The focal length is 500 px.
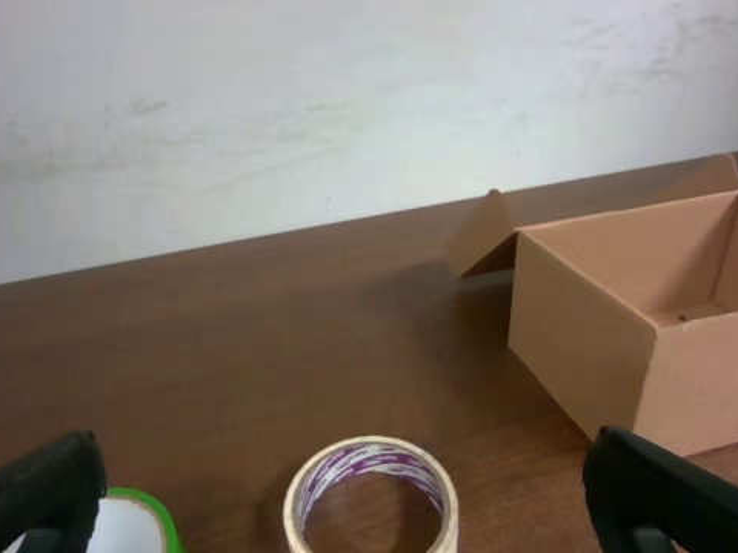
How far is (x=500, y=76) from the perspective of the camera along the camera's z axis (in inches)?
24.39

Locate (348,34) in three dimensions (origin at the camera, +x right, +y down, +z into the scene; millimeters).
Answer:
(-23, -266, 546)

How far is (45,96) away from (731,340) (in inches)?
23.65

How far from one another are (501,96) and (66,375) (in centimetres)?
56.8

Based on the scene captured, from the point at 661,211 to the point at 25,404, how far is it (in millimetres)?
508

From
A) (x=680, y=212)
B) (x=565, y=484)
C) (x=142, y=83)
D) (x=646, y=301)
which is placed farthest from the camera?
(x=142, y=83)

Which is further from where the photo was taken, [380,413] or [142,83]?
[142,83]

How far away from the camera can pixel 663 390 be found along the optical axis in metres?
0.262

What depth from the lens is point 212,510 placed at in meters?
0.285

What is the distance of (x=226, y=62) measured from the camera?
0.524 meters

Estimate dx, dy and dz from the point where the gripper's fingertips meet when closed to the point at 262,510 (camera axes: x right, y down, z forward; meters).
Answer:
(-0.057, 0.101, 0.189)

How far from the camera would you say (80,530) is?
0.283 feet

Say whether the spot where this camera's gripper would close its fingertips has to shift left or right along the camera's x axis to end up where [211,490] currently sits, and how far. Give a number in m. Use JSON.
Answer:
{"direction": "left", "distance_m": 0.091}

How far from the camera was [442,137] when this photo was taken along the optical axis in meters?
0.635

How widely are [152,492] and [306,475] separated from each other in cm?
10.1

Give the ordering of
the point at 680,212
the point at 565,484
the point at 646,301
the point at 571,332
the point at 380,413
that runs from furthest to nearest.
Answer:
the point at 646,301 > the point at 680,212 > the point at 380,413 > the point at 571,332 > the point at 565,484

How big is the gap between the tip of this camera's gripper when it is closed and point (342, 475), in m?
0.219

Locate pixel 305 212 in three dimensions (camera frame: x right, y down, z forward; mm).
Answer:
(-81, -80, 629)

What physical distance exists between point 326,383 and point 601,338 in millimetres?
193

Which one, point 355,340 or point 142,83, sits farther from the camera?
point 142,83

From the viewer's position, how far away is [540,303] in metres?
0.344

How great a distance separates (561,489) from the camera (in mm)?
287

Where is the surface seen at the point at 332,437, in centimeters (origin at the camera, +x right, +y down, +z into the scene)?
(-2.4, 10.7, 33.0)

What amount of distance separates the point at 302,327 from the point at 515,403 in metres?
0.192

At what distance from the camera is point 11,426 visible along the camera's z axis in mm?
354

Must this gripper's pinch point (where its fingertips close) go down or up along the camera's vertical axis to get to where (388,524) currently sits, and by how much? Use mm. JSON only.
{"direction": "down", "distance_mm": 102}

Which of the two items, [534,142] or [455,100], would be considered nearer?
[455,100]
